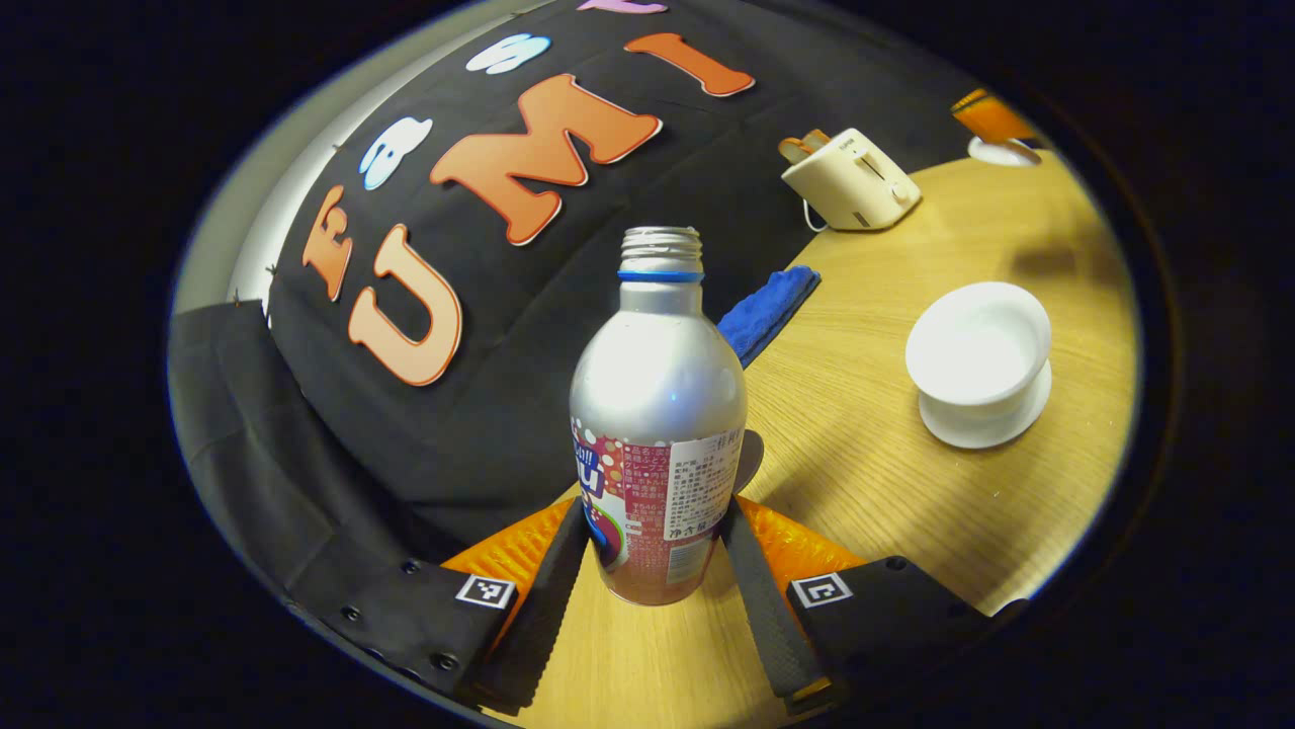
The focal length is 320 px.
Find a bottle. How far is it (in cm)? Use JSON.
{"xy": [659, 383], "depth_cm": 8.8}
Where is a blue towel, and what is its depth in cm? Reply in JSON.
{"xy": [762, 312], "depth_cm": 42.4}
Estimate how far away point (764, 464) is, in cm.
22.3
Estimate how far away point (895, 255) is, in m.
0.278
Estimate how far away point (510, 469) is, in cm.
61.3
